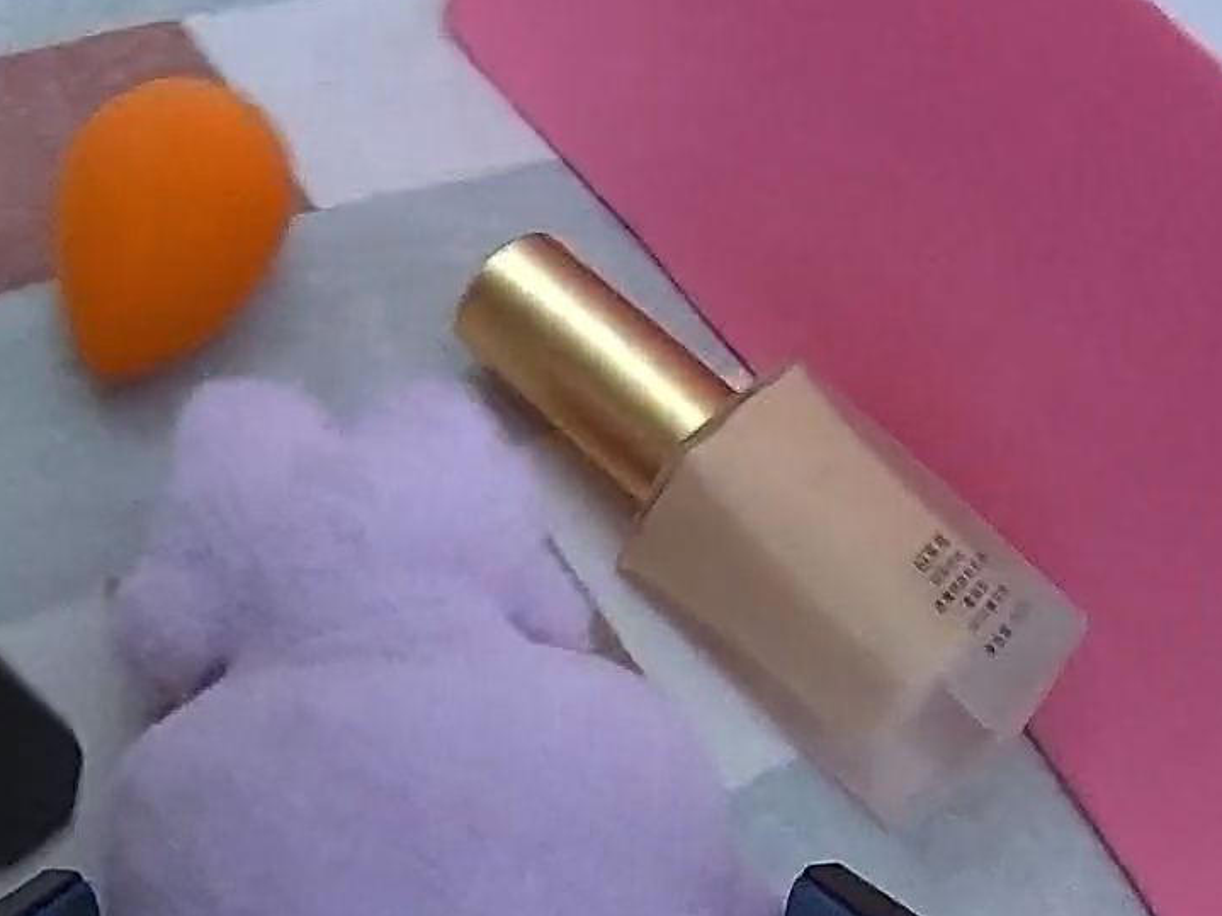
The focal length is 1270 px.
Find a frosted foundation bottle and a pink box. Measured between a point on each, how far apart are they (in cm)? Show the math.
Frosted foundation bottle: at (855, 593), depth: about 17.6 cm
Pink box: at (1015, 94), depth: about 15.8 cm
Offset across the image: about 7.5 cm
Depth offset = 17.6 - 15.8 = 1.8 cm
Straight-line distance = sqrt(offset across the image^2 + depth offset^2) = sqrt(7.5^2 + 1.8^2) = 7.7 cm
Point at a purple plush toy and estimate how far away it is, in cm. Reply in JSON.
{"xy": [420, 877], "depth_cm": 13.2}
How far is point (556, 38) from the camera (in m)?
0.246
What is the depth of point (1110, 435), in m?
0.168
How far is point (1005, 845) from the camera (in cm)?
19.5
